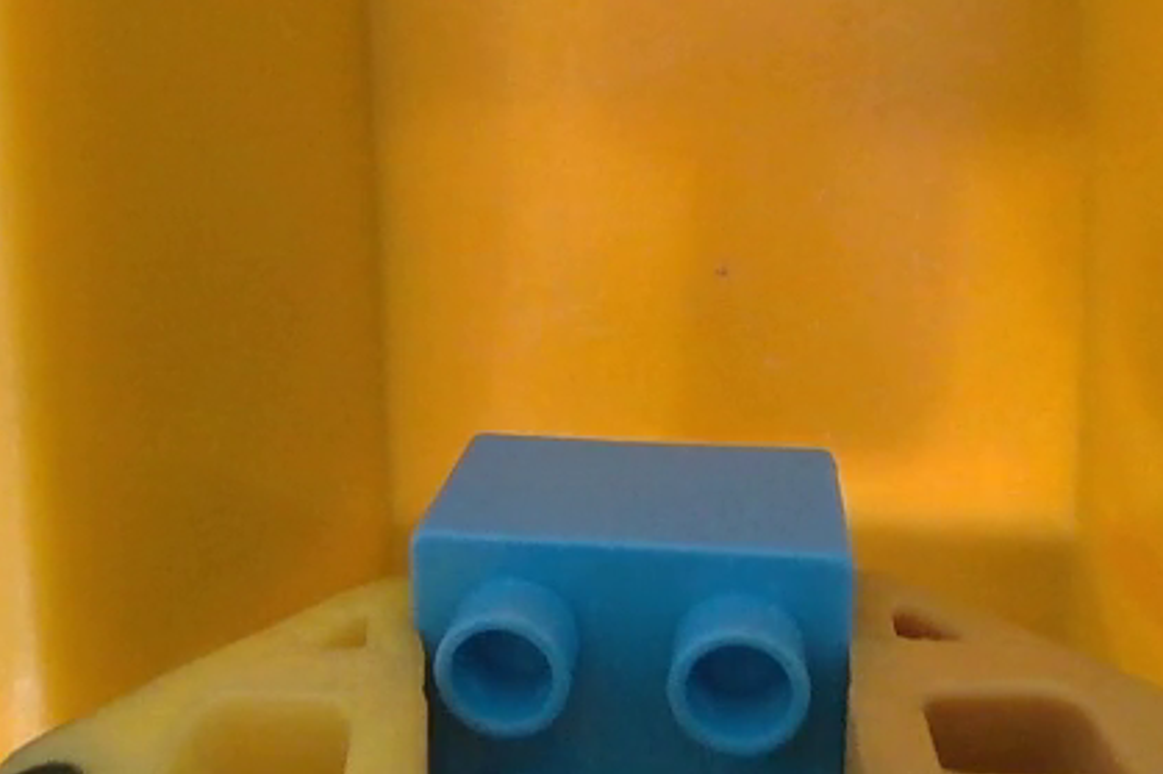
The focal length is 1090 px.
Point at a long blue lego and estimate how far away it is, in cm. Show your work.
Location: (634, 606)
Edges: (428, 665), (845, 665)
Size in the image = 845 - 428 = 417 px
True size ≈ 2.7 cm
Depth = focal length · true size / size in the image = 1090 · 2.7 / 417 = 7.1 cm
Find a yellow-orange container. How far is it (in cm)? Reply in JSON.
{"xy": [911, 20], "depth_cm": 14.7}
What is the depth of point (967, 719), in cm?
7.0
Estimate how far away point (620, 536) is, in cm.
7.7
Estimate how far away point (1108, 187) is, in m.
0.136
